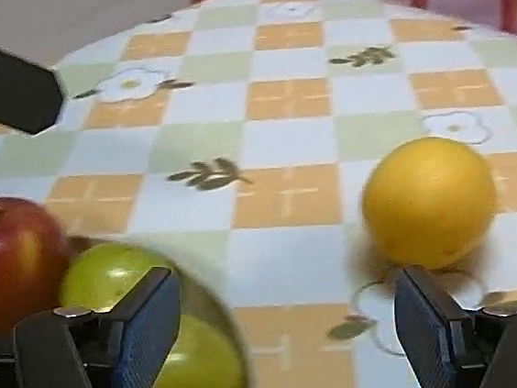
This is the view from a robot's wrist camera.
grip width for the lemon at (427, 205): 6 centimeters.
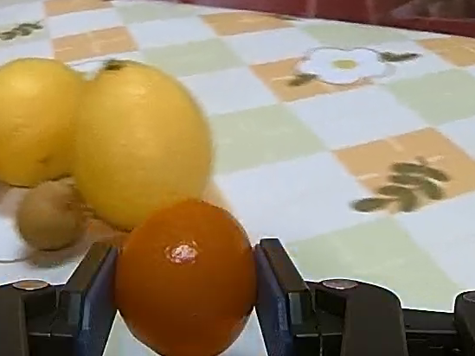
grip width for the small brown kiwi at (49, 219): 3 centimeters.
